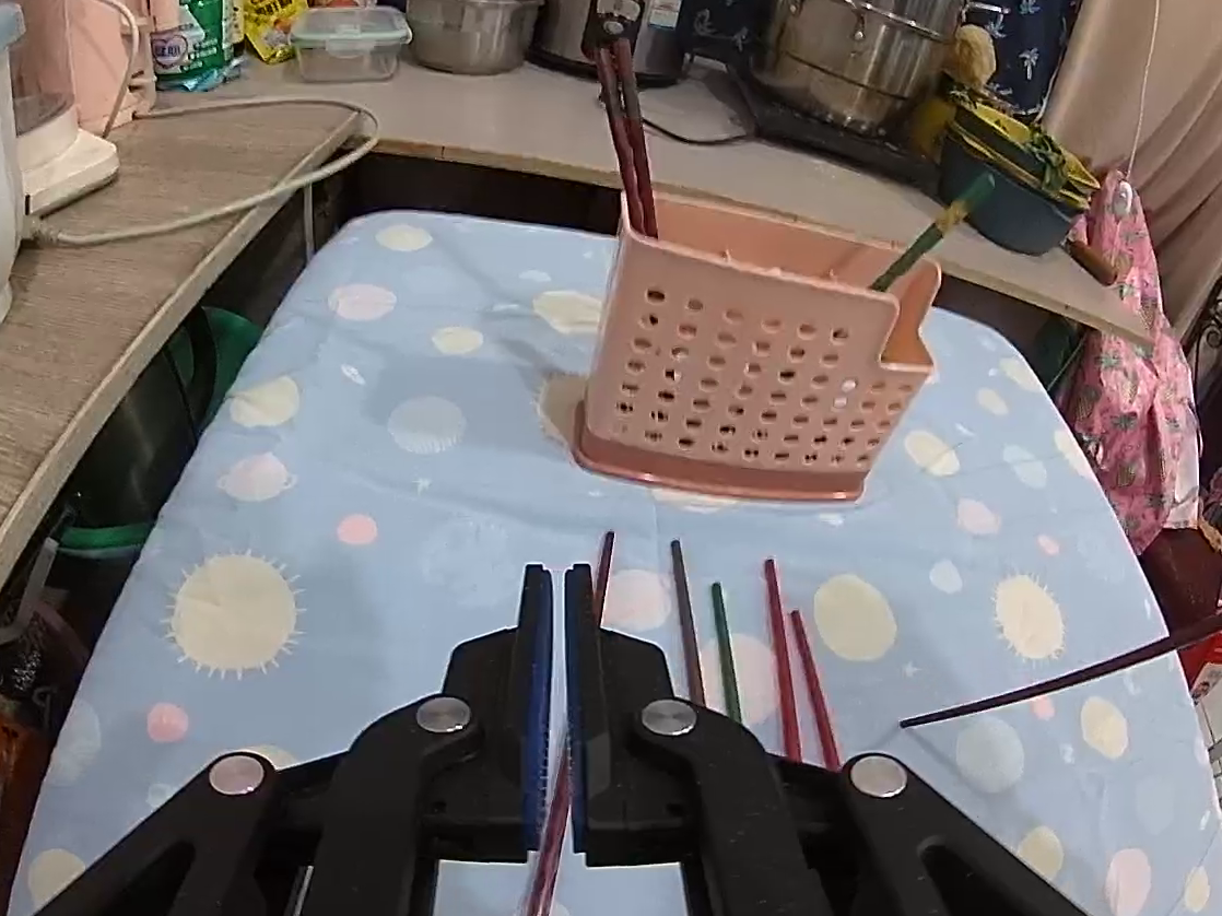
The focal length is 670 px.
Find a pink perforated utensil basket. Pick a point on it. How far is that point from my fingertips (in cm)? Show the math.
Where the fingertips would meet: pixel (558, 581), depth: about 13.1 cm
Pink perforated utensil basket: pixel (749, 356), depth: about 31.9 cm
Forward = object depth - fingertip depth = 31.9 - 13.1 = 18.8 cm
Right of the fingertips: about 9.3 cm
Down from the fingertips: about -5.9 cm
Total distance = sqrt(forward^2 + right^2 + down^2) = sqrt(18.8^2 + 9.3^2 + (-5.9)^2) = 21.8 cm
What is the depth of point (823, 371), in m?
0.322
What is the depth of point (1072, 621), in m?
0.333
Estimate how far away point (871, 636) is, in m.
0.317
